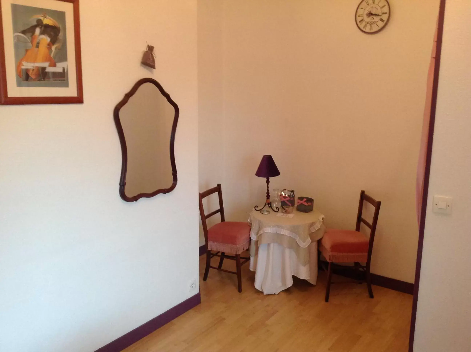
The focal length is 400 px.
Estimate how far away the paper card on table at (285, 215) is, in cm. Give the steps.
Opposite edges: (276, 214), (293, 216)
Physical size ≈ 14.5 cm
Size in pixels = √((293 − 276)² + (216 − 214)²) = 17 px
Distance from the camera = focal length × physical size / size in pixels = 400 × 14.5 / 17 = 341.2 cm
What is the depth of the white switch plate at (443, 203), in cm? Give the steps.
Opposite edges: (432, 205), (452, 205)
Physical size ≈ 10.1 cm
Size in pixels = 452 − 432 = 20 px
Distance from the camera = focal length × physical size / size in pixels = 400 × 10.1 / 20 = 202.0 cm
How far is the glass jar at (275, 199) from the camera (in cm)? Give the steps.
Opposite edges: (274, 188), (275, 209)
Physical size ≈ 19.0 cm
Size in pixels = √((275 − 274)² + (209 − 188)²) = 21 px
Distance from the camera = focal length × physical size / size in pixels = 400 × 19.0 / 21 = 361.9 cm
